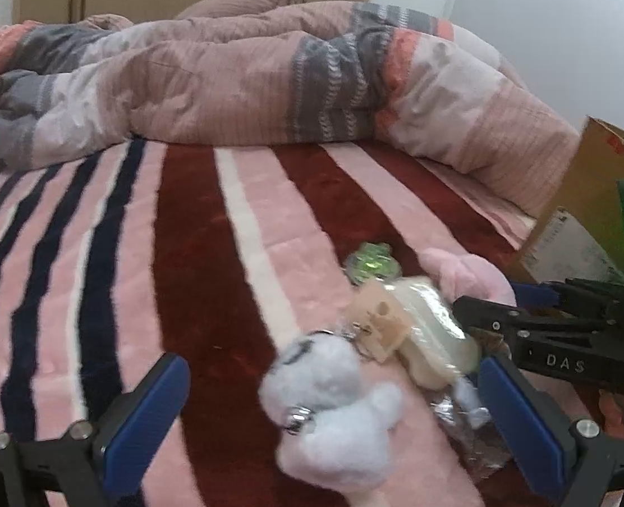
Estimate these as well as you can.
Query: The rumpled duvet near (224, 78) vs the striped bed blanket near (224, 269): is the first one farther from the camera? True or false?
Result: true
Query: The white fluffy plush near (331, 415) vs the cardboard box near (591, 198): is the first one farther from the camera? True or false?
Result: false
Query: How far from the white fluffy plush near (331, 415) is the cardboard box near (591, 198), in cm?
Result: 25.0
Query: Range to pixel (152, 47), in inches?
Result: 17.5
